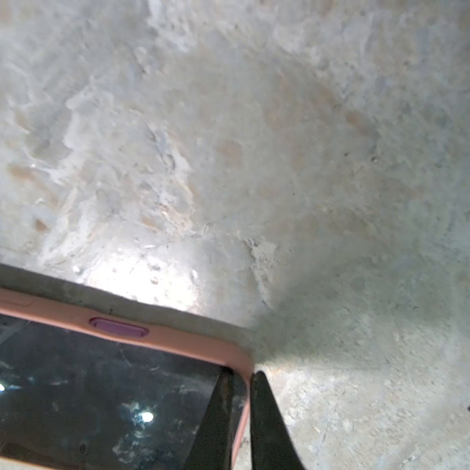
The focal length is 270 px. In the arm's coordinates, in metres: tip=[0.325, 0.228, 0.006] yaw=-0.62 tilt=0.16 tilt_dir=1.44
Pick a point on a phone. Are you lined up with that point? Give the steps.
Phone: pixel (3, 372)
Going straight down, the gripper lands at: (236, 385)
Offset right in the image ≈ -0.091 m
Offset up in the image ≈ -0.003 m
Image right, in the arm's axes = (cos(yaw), sin(yaw)) = (cos(-0.62), sin(-0.62)) = (0.814, -0.581)
Image up, in the arm's axes = (-sin(yaw), cos(yaw)) = (0.581, 0.814)
Move = offset right × image right + offset up × image up = -0.091 × (0.814, -0.581) + (-0.003) × (0.581, 0.814) = (-0.076, 0.050) m
Target = tip + move = (0.325, 0.228) + (-0.076, 0.050) = (0.249, 0.278) m
Distance to move = √((-0.076)² + 0.050²) = 0.091 m
Lined up (within 0.02 m)? 0.091 ≥ 0.02, so no
